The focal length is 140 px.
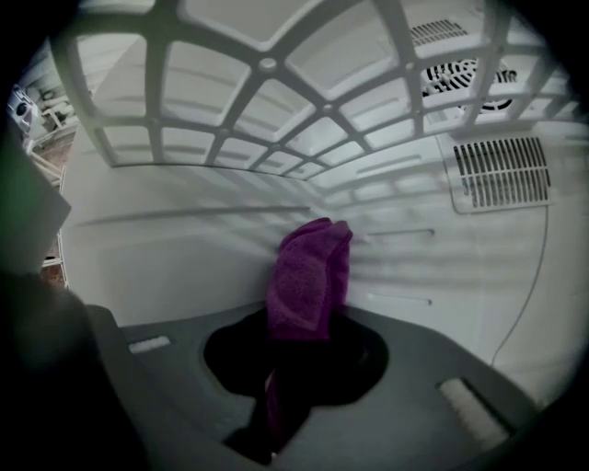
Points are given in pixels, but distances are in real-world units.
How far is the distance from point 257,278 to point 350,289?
9.7 cm

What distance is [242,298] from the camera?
0.277 ft

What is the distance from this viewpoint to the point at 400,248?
99 mm

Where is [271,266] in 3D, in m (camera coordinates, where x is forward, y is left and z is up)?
(0.102, 0.019, -0.026)

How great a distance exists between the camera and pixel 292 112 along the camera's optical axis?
134 millimetres

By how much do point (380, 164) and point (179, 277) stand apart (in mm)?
163

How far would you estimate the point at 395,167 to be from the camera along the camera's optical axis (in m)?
0.093

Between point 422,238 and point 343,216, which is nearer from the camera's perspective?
point 422,238

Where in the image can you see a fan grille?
(465, 78)

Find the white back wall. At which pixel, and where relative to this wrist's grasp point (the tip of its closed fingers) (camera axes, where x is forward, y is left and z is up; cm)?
(185,248), offset (-4.2, 5.4, 4.4)

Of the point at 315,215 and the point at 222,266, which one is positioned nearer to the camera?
the point at 222,266

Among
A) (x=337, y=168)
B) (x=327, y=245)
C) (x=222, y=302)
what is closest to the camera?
(x=222, y=302)

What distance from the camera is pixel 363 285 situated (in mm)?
124

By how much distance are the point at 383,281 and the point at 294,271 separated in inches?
3.36

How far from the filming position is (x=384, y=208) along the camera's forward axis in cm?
10.5

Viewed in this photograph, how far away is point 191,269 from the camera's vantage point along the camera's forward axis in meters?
0.066

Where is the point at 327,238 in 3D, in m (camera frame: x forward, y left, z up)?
(0.103, -0.023, -0.005)

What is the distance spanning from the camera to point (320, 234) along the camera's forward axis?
0.103 m

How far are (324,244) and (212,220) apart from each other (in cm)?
7.7

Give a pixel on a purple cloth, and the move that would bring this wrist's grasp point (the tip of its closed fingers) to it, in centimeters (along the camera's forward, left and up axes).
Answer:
[307, 272], offset (-2.0, -1.4, 2.7)
